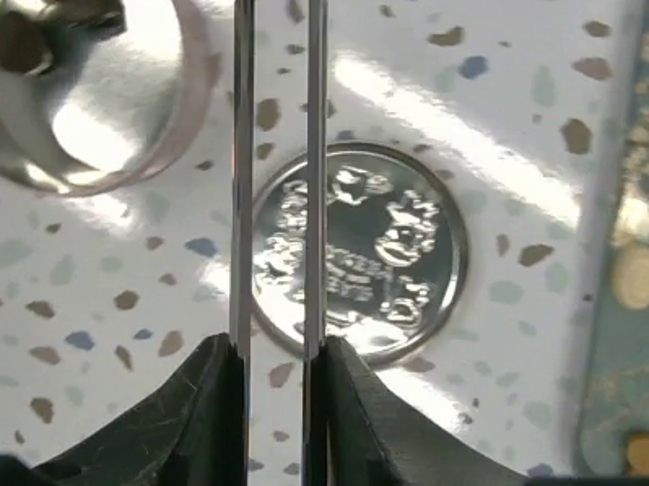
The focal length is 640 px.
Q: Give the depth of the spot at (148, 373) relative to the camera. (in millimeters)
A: 403
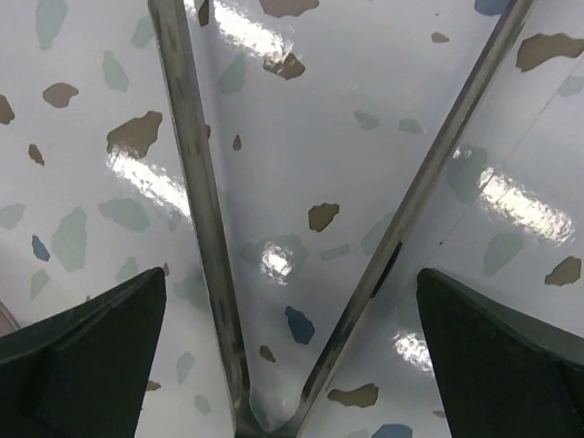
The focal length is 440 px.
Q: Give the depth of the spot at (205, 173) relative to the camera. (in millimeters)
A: 157
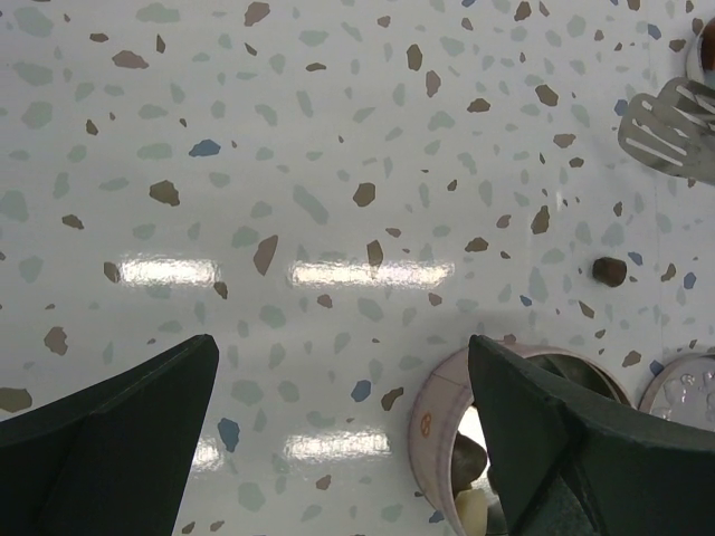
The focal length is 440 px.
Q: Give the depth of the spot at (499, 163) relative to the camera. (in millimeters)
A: 331
